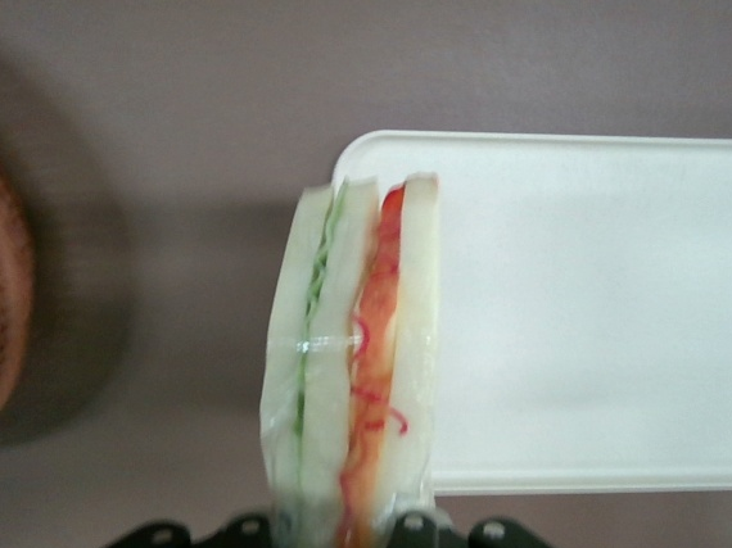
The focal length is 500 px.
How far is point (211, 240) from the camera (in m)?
0.333
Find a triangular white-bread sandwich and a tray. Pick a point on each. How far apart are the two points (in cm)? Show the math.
Triangular white-bread sandwich: pixel (347, 406), depth ≈ 12.8 cm
Tray: pixel (632, 309), depth ≈ 35.9 cm
Gap across the image ≈ 17.6 cm
Depth gap = 35.9 − 12.8 = 23.1 cm
Straight-line distance = √(gap across the image² + depth gap²) = √(17.6² + 23.1²) = 29.0 cm
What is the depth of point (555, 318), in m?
0.357
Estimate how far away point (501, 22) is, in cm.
30.3
